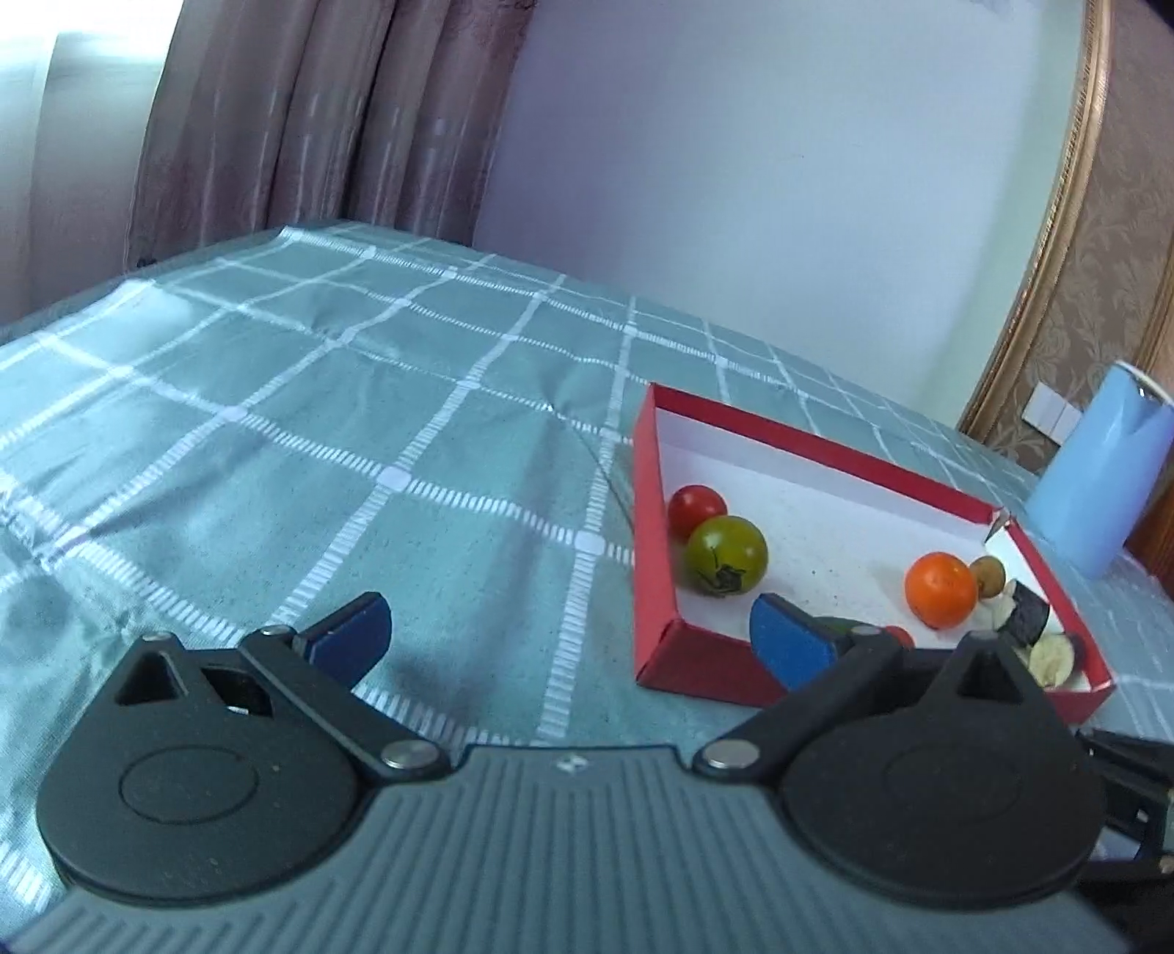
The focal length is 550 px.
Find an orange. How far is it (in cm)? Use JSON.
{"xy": [939, 584], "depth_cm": 23.4}
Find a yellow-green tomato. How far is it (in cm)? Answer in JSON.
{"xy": [727, 548], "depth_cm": 20.7}
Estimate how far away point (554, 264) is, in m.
1.25
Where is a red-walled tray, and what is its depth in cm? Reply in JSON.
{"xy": [687, 435], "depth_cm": 32.2}
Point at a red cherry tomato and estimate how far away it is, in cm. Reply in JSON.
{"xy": [695, 501], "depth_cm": 24.1}
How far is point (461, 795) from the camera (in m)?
0.05
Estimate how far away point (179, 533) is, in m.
0.16
